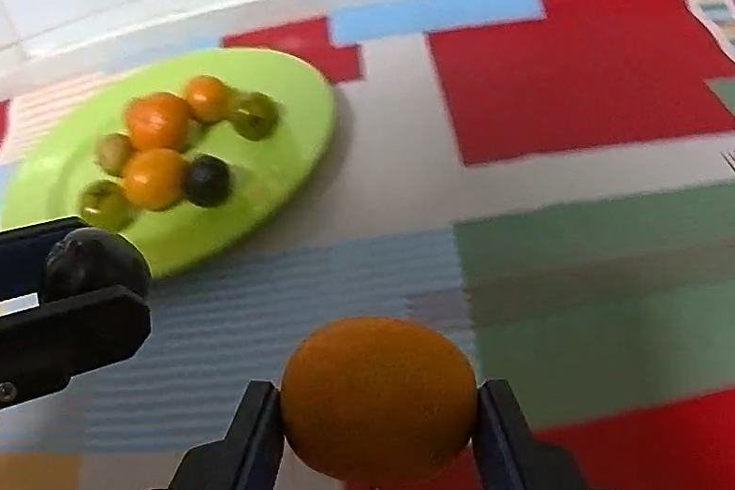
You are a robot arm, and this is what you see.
the orange seen at x=376, y=397 measured width: 3.8 cm
closer to camera (the green plate vs the dark fruit seen at x=85, y=261): the dark fruit
